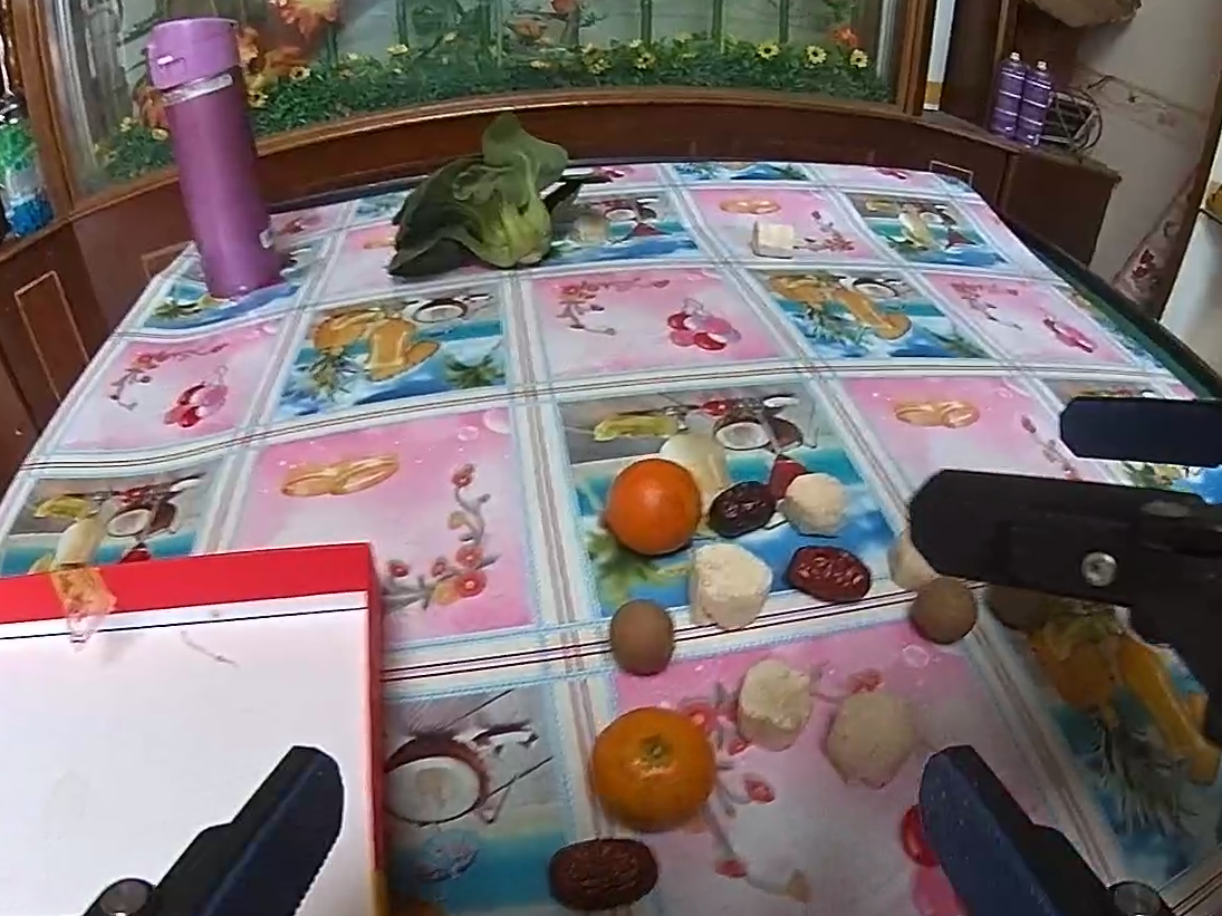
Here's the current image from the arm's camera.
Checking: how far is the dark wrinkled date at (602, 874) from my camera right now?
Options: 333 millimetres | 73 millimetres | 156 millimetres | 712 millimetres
156 millimetres

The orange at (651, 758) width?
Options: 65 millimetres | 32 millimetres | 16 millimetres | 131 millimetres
32 millimetres

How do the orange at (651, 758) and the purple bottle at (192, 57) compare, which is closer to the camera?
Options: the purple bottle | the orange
the orange

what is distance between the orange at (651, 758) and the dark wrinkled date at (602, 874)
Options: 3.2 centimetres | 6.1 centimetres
3.2 centimetres

